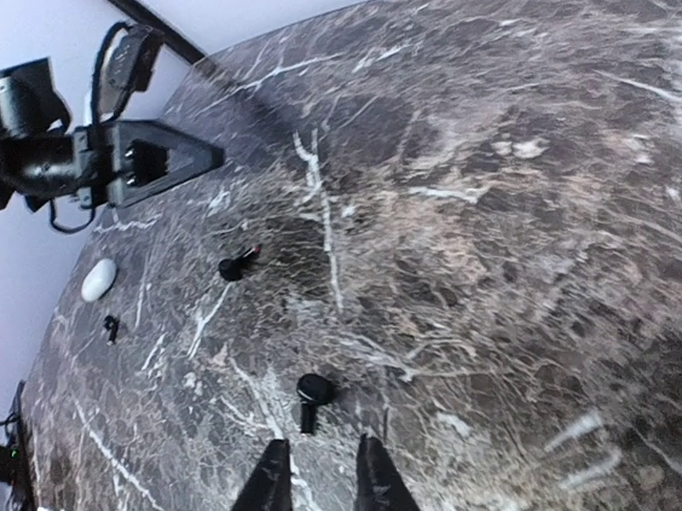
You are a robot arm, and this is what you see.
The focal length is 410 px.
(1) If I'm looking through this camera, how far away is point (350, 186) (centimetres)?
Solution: approximately 25 centimetres
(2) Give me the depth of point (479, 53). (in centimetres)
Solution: approximately 23 centimetres
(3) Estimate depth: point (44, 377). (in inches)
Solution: approximately 20 inches
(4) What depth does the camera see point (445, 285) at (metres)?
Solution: approximately 0.18 metres
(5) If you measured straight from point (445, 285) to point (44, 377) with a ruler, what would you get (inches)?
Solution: approximately 25 inches
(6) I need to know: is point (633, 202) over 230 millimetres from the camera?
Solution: no
